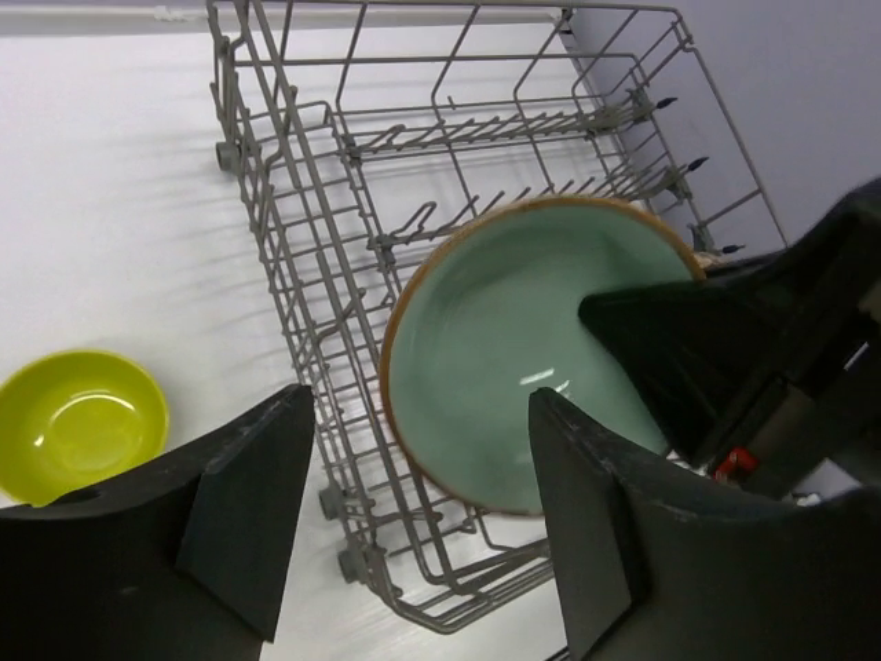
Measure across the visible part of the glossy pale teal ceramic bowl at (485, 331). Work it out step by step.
Actual span ≈ 11.8 cm
Edges: (500, 511), (567, 197)
Span in pixels = sqrt((567 - 500)^2 + (511 - 197)^2) = 321 px
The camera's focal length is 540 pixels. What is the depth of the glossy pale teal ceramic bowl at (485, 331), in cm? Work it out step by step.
Depth = focal length * actual span / span in pixels = 540 * 11.8 / 321 = 19.9 cm
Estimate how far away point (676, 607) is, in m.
0.06
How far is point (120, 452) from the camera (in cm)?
41.2
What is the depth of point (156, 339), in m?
0.45
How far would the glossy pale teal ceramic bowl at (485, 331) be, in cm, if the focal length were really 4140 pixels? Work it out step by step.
Depth = focal length * actual span / span in pixels = 4140 * 11.8 / 321 = 152.2 cm
